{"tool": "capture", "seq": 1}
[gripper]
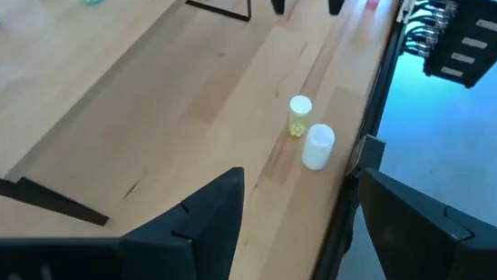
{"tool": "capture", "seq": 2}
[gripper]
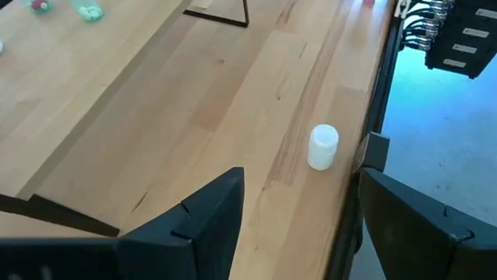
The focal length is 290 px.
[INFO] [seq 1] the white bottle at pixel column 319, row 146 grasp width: 31 millimetres
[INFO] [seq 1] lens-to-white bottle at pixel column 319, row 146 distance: 327 millimetres
